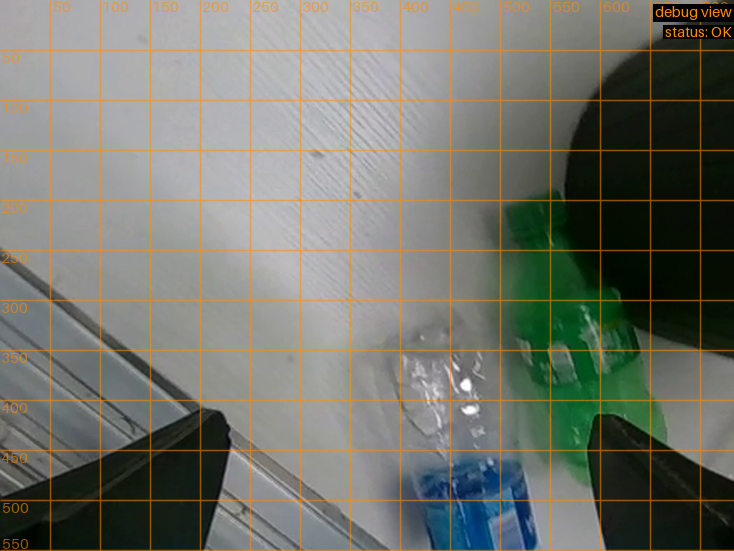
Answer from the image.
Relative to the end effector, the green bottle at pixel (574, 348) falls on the right.
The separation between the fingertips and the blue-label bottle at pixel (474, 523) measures 18.3 centimeters.
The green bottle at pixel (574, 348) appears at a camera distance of 32.2 centimeters.
